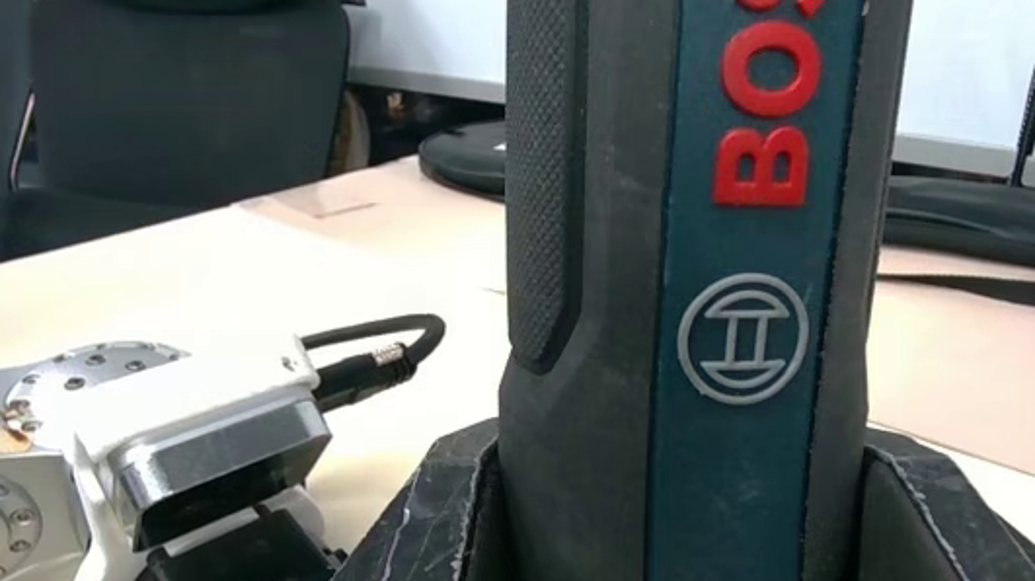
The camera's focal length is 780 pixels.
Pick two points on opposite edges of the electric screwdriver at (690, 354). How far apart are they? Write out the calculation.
True size ≈ 3.2 cm
Edges: (512, 350), (861, 358)
Apparent size = √((861 - 512)² + (358 - 350)²) = 349 px
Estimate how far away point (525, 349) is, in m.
0.070
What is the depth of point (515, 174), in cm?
6.8
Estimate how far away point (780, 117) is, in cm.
6.2
